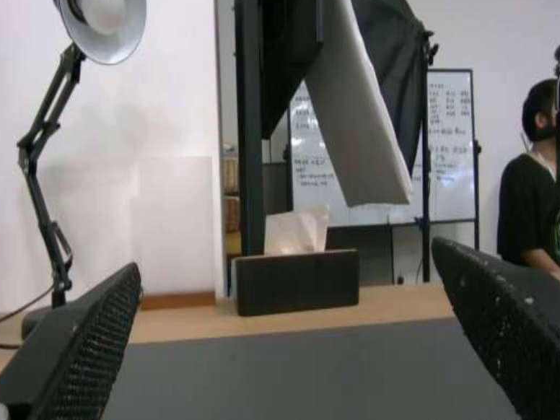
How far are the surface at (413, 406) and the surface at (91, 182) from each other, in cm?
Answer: 71.4
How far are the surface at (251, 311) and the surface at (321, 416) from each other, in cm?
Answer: 28.0
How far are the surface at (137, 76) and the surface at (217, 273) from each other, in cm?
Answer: 37.8
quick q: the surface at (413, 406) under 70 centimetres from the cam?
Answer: yep
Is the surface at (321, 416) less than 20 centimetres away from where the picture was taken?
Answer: nope
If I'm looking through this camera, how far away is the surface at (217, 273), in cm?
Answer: 74.0
